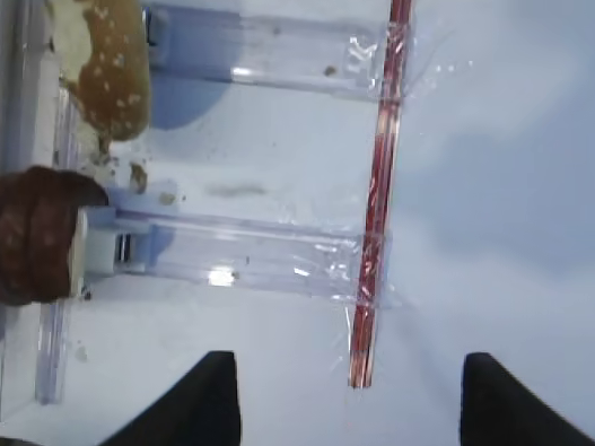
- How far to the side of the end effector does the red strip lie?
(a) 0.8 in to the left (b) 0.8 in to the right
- b
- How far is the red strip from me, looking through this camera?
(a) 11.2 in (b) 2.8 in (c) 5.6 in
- a
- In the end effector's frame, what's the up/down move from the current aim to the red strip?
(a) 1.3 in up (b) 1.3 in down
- a
